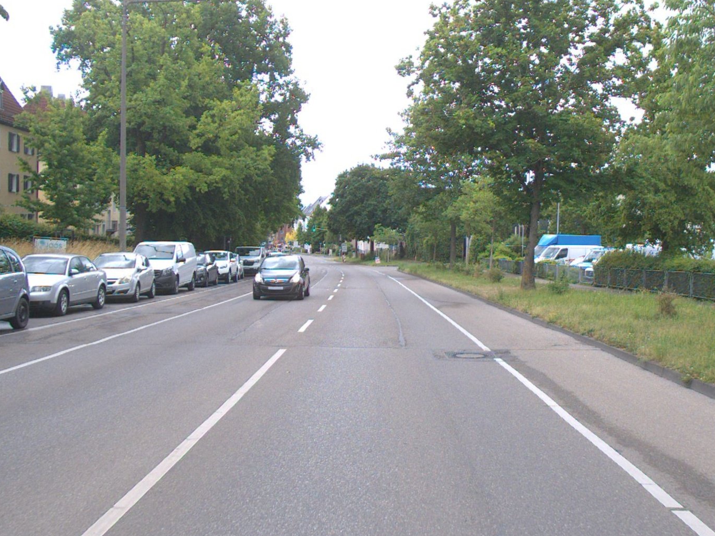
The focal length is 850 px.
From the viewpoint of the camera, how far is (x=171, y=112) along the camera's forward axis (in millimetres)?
47098

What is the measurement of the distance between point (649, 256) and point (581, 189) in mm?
6439

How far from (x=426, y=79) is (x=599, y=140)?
6872 mm

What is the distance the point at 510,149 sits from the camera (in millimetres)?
27706

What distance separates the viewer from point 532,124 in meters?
28.4

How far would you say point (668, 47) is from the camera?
13.3 meters

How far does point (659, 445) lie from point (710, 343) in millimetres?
5355

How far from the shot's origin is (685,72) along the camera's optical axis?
13.5 m

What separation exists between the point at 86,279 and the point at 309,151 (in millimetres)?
51952

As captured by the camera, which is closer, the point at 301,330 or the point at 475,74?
the point at 301,330

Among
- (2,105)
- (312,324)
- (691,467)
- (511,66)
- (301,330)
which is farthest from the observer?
(2,105)

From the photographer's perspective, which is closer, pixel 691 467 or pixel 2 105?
pixel 691 467

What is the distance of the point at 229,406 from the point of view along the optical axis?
8.69 meters

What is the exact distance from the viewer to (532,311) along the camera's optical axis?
21.0 metres

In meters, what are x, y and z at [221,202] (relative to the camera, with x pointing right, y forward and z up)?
(-9.13, 57.76, 4.25)

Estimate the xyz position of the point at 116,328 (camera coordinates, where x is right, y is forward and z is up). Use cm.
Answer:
(-489, 1760, -117)

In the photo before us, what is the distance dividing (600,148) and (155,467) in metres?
23.9

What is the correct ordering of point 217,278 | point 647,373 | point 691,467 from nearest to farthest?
point 691,467, point 647,373, point 217,278

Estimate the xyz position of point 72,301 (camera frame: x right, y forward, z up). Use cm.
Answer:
(-700, 2133, -77)

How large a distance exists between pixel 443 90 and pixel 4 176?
144 feet

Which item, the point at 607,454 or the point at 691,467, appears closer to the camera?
the point at 691,467

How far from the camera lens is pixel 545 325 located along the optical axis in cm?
1890

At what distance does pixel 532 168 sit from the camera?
30170 mm
